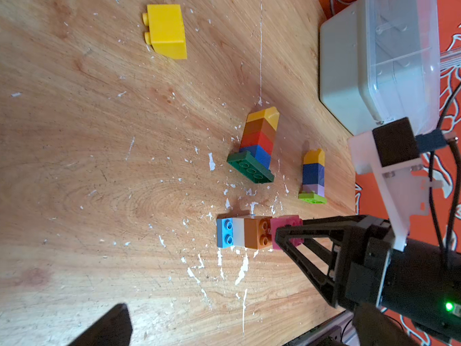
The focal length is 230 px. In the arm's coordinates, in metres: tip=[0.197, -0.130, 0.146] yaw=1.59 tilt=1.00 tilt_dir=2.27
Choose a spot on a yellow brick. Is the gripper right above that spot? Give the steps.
Yellow brick: pixel (164, 20)
Where the gripper would land: (111, 264)
Error right in the picture ≈ 0.027 m
Error up in the picture ≈ 0.199 m
Picture right, in the arm's axes = (cos(yaw), sin(yaw)) = (cos(1.59), sin(1.59)) = (-0.019, 1.000)
Picture up, in the arm's axes = (-sin(yaw), cos(yaw)) = (-1.000, -0.019)
Move = error right × picture right + error up × picture up = 0.027 × (-0.019, 1.000) + 0.199 × (-1.000, -0.019) = (-0.200, 0.023) m
New position = tip + move = (0.197, -0.130) + (-0.200, 0.023) = (-0.003, -0.107) m
Length of the move = √((-0.200)² + 0.023²) = 0.201 m
Lined up (within 0.02 m)? 0.201 ≥ 0.02, so no
